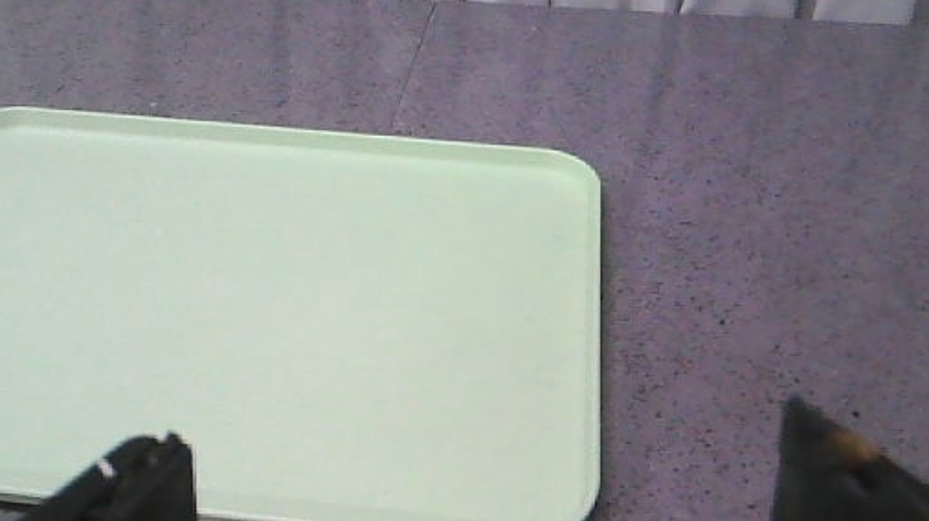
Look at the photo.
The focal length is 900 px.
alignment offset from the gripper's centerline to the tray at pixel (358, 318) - left 0.05m; down 0.11m
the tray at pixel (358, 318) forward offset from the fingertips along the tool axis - 0.28m
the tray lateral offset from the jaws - left 0.05m
